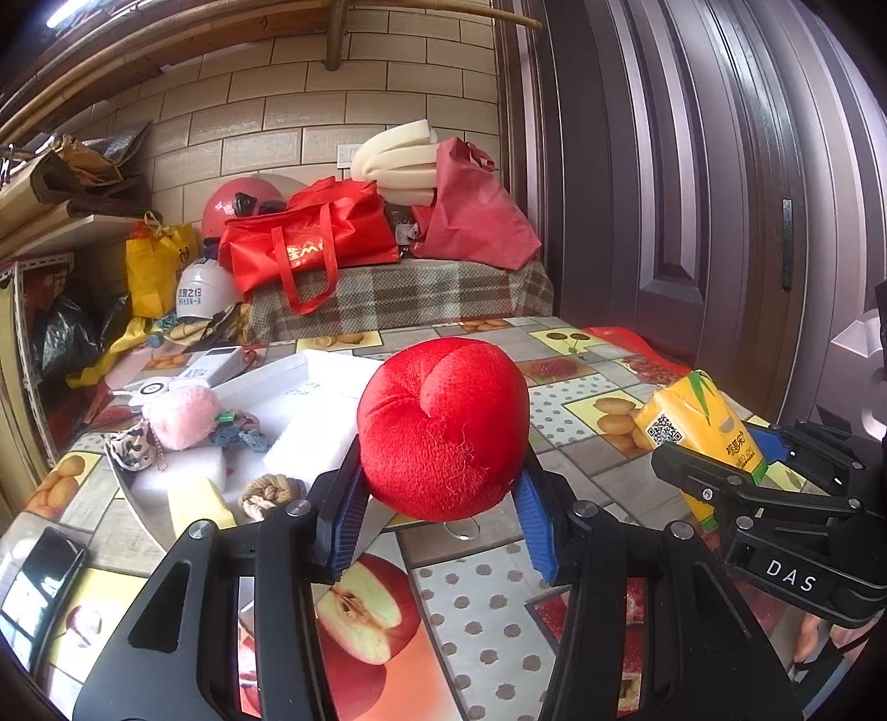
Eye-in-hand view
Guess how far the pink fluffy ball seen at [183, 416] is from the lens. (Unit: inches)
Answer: 8.6
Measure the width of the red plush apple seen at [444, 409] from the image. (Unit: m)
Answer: 0.051
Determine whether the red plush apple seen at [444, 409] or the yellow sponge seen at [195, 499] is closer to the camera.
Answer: red plush apple
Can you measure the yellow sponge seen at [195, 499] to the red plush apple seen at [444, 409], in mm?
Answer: 197
